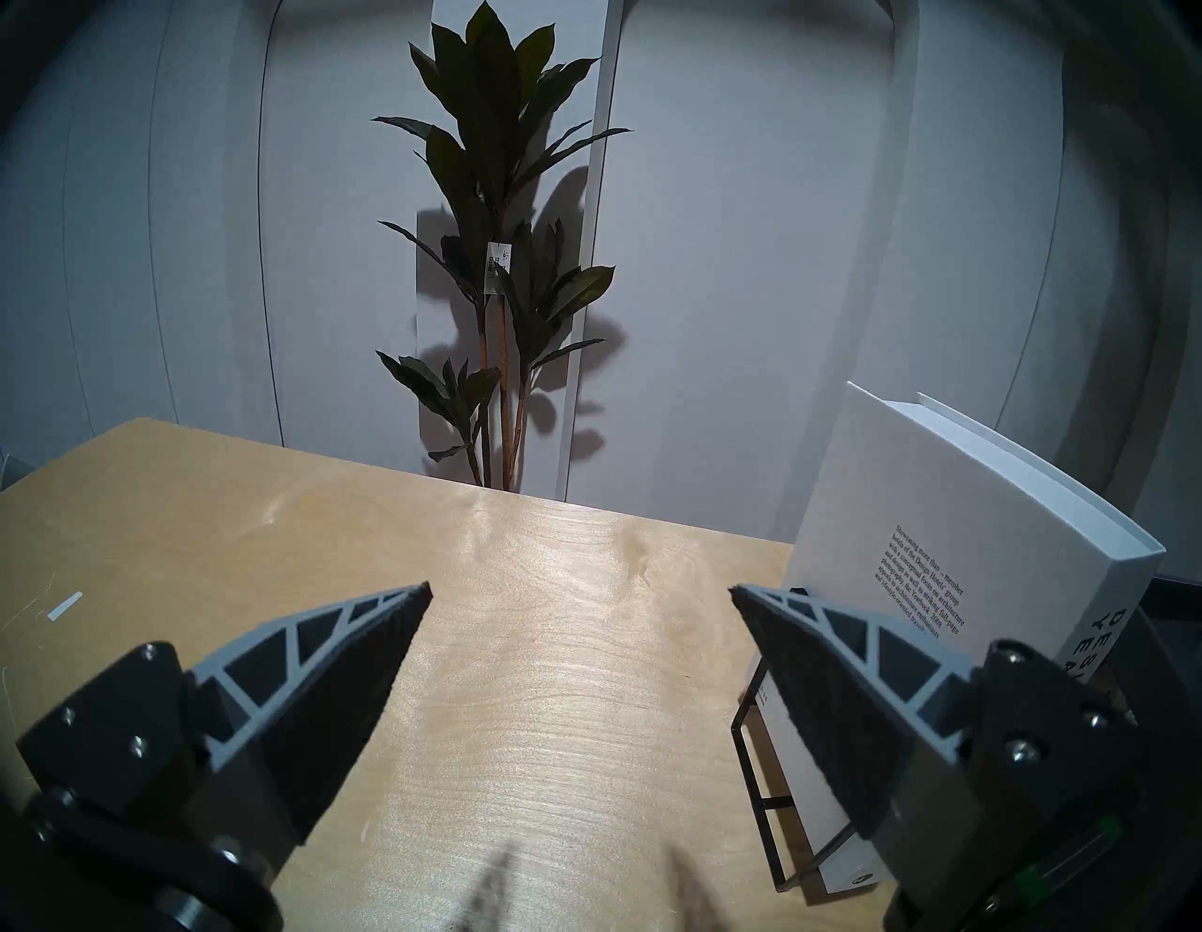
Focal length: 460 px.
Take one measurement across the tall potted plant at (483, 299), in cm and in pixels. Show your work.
True size ~ 99.8 cm
Edge pixels: (467, 456), (510, 40)
Apparent size = sqrt((510 - 467)**2 + (456 - 40)**2) = 418 px
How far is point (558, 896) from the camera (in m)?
0.211
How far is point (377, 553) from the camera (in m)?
0.450
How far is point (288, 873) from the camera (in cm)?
19.2
